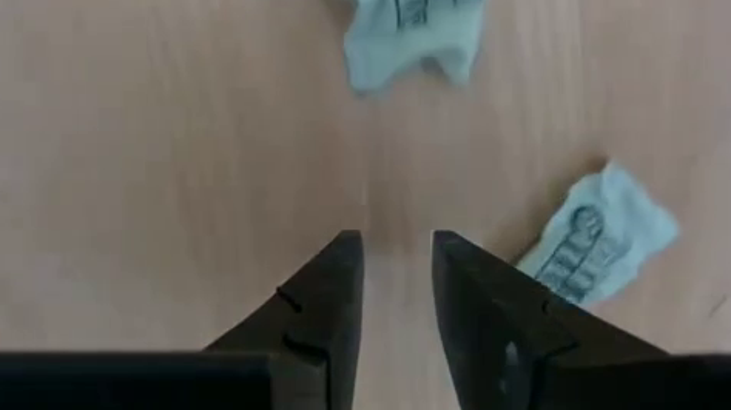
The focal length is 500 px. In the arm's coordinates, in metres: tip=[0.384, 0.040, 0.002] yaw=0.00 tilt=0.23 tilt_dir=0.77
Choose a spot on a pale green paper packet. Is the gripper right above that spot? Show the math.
Pale green paper packet: at (609, 230)
Spot straight below the gripper: (386, 239)
Error right in the picture: about 0.055 m
Error up in the picture: about 0.000 m
Picture right, in the arm's axes = (cos(yaw), sin(yaw)) = (cos(0.00), sin(0.00)) = (1.000, 0.000)
Picture up, in the arm's axes = (-sin(yaw), cos(yaw)) = (0.000, 1.000)
Move = error right * picture right + error up * picture up = 0.055 * (1.000, 0.000) + 0.000 * (0.000, 1.000) = (0.055, 0.000) m
Target = tip + move = (0.384, 0.040) + (0.055, 0.000) = (0.439, 0.040) m
Distance to move = sqrt(0.055^2 + 0.000^2) = 0.055 m
Lined up (within 0.02 m)? 0.055 >= 0.02, so no
